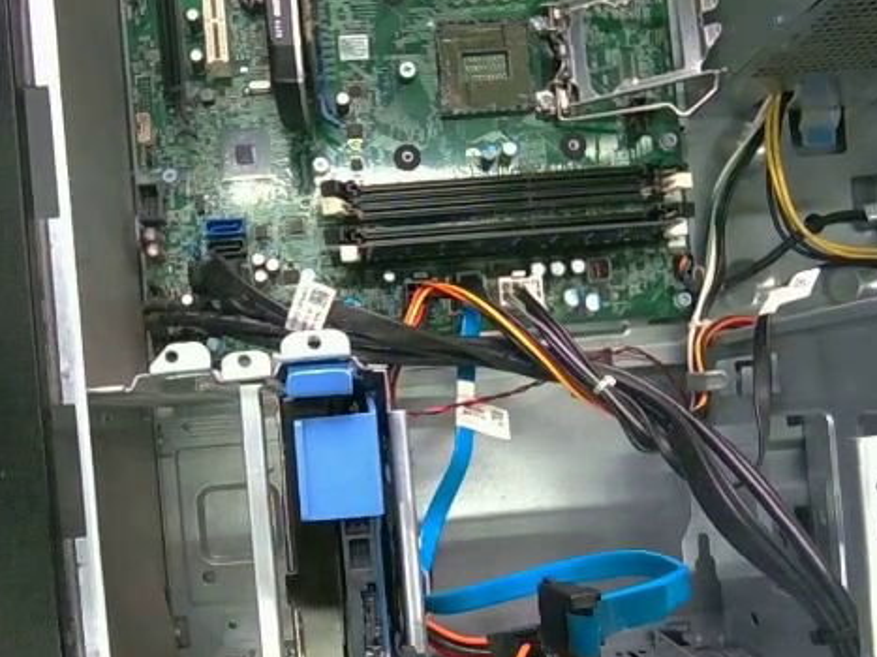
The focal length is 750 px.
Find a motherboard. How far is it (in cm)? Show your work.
Position in the image: (369, 122)
Edge pixels: (134, 139), (680, 139)
Apparent span = 680 - 134 = 546 px
Actual span: about 24.5 cm
Depth = focal length * actual span / apparent span = 750 * 24.5 / 546 = 33.7 cm
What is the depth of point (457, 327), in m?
0.323
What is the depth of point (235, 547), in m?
0.343
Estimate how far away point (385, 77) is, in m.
0.333
